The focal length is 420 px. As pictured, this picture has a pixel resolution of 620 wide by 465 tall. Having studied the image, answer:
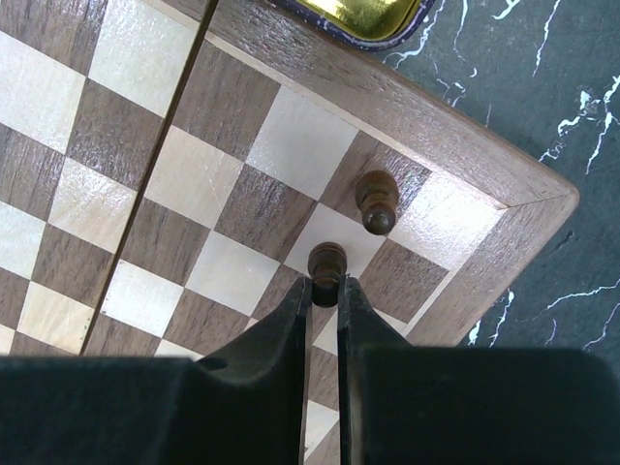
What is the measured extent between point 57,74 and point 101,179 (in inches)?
1.45

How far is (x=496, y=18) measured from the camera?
14.6 centimetres

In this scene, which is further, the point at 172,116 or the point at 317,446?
the point at 317,446

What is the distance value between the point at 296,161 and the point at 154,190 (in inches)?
2.15

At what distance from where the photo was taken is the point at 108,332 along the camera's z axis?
0.193 meters

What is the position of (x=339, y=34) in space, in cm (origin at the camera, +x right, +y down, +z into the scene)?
(0.8, -5.0, 10.6)

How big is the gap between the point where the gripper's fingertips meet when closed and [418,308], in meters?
0.048

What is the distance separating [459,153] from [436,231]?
0.100 feet

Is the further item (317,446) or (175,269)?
(317,446)

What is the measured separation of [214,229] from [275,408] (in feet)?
0.332

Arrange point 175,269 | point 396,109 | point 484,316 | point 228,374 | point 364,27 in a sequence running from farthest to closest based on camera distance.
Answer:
point 484,316 → point 175,269 → point 396,109 → point 364,27 → point 228,374

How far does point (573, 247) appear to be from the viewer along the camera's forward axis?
180mm

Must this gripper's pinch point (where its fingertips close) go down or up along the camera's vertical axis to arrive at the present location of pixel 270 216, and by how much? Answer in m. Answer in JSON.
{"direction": "up", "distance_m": 0.025}

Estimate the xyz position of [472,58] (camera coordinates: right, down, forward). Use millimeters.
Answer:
(61, -65, 152)

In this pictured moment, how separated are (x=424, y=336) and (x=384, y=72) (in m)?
0.110

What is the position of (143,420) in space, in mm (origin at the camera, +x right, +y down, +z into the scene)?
(-13, 15, 35)

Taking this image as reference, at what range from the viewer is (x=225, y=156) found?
15.2 cm

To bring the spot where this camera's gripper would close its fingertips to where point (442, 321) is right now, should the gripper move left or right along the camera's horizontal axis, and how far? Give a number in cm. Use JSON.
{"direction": "right", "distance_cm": 5.0}

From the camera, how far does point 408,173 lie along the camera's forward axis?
0.148 meters

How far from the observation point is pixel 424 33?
5.94 inches

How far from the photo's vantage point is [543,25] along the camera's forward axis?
145 mm

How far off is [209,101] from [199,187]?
0.104 feet

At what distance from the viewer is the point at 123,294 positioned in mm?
183

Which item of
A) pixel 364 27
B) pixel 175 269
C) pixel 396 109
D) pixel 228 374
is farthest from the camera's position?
pixel 175 269

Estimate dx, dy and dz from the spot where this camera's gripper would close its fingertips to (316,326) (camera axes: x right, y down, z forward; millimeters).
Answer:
(-3, 22, 32)

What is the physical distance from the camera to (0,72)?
149mm

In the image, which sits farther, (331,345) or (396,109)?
(331,345)
